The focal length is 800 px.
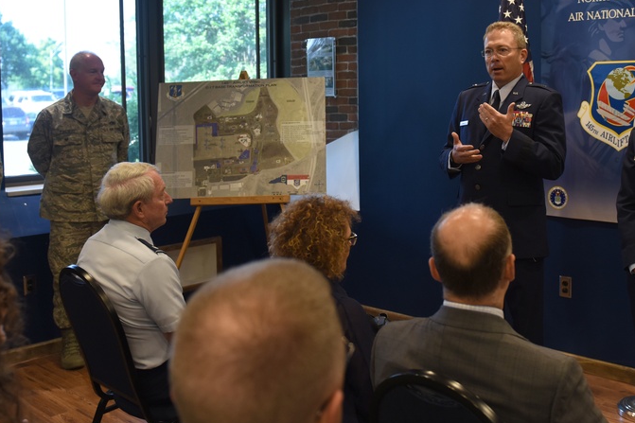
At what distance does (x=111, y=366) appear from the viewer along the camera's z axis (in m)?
2.58

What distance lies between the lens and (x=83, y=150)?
4.51 m

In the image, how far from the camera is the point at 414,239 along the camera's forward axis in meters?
5.06

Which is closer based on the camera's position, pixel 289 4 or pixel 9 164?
pixel 9 164

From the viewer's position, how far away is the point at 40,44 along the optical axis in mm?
4962

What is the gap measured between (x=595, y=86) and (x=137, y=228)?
2.52 metres

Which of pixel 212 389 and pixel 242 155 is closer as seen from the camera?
pixel 212 389

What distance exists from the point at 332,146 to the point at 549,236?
1.88 metres

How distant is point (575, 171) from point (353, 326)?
8.39ft

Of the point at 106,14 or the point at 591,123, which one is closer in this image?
the point at 591,123

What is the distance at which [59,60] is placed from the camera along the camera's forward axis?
199 inches

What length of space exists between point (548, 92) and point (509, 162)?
341 millimetres

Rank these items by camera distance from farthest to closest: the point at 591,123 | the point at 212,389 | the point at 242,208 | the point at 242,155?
the point at 242,208, the point at 242,155, the point at 591,123, the point at 212,389

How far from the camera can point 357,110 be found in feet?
18.1

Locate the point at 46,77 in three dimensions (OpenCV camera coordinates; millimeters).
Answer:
(-1682, -835, 4998)

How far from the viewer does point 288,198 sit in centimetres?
479

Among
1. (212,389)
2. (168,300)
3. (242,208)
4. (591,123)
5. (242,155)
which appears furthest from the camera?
(242,208)

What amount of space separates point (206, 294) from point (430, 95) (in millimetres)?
4149

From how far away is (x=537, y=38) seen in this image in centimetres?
428

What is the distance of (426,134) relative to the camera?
4.90 m

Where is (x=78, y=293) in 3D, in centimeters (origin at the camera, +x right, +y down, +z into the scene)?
(-75, 26, 251)

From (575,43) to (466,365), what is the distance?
2.94 metres

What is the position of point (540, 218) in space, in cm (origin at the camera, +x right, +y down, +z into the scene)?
(96, 3, 342)
